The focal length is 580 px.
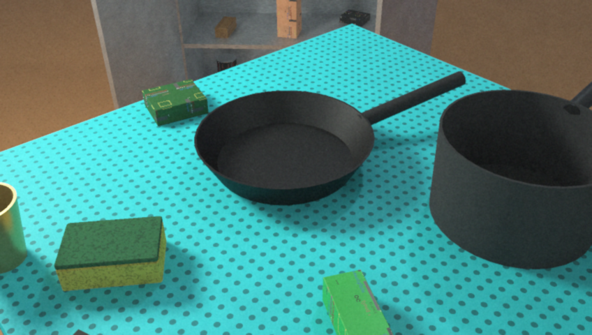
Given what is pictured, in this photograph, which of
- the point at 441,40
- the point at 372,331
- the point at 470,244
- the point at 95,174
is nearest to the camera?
the point at 372,331

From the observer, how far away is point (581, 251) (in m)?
0.64

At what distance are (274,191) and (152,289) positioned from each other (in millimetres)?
177

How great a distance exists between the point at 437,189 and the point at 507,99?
0.16 meters

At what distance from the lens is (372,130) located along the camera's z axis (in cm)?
78.2

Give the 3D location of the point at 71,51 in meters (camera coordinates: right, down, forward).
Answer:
(-0.973, -0.501, 2.524)

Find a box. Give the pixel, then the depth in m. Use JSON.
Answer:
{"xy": [175, 102], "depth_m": 0.882}

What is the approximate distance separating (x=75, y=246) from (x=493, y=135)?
52.8 centimetres

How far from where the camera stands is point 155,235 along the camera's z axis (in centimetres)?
62.8

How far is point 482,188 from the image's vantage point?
0.60 m

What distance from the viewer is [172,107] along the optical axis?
872 mm

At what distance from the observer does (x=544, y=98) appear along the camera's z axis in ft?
2.36

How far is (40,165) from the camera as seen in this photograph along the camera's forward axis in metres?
0.80

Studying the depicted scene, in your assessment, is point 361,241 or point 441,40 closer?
point 361,241

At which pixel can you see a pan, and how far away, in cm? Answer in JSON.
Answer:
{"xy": [296, 141], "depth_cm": 83.6}

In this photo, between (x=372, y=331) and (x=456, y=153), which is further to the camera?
(x=456, y=153)

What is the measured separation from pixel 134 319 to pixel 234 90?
0.48 metres

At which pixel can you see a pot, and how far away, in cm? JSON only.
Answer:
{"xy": [523, 153], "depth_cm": 76.9}

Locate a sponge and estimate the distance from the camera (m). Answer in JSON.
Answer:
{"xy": [112, 253], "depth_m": 0.606}

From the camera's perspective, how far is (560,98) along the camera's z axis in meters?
0.71

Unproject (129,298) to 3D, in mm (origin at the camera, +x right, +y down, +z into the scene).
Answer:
(-174, 137, 607)
